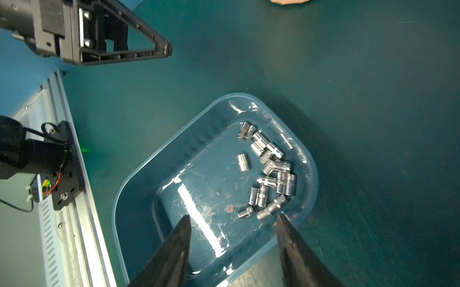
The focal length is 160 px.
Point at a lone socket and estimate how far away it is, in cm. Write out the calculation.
Location: (243, 162)
Edge pixels: (240, 154), (245, 171)
Apparent span = sqrt((245 - 240)^2 + (171 - 154)^2) = 18 px
True span: about 2.5 cm
Distance = focal length * true span / apparent span = 160 * 2.5 / 18 = 22.2 cm
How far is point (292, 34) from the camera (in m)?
0.30
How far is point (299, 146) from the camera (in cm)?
17.2
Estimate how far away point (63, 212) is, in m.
0.32
